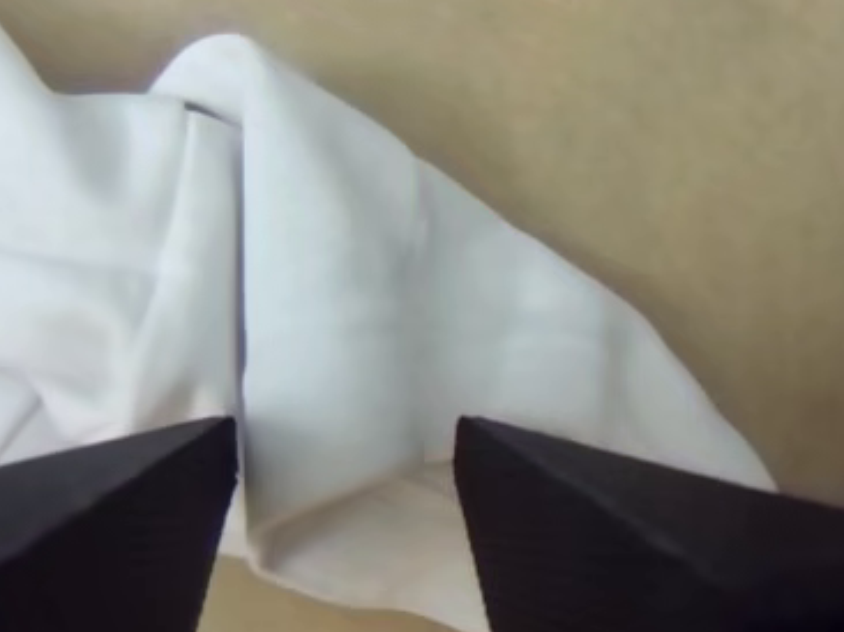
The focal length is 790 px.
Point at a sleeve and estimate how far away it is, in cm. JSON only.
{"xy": [353, 280], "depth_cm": 12.7}
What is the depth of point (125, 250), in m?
0.133
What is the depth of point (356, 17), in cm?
17.8
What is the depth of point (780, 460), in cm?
15.6
